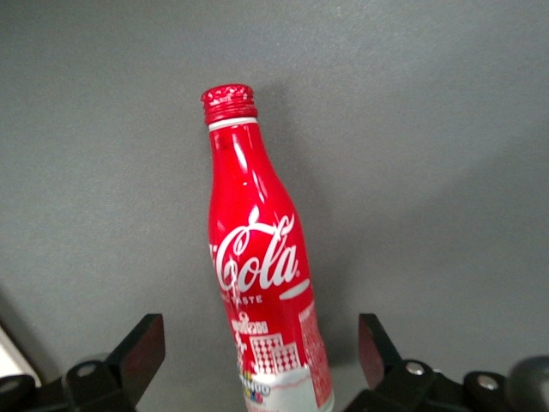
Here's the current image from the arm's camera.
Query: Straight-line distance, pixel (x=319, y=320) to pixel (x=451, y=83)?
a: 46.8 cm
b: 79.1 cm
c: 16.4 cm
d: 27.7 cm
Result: c
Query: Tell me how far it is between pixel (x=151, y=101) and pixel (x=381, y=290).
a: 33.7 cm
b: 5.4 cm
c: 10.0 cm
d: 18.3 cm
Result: d
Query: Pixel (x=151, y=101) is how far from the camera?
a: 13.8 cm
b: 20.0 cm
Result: b
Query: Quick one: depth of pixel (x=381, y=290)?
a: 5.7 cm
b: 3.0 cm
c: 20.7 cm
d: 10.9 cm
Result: c
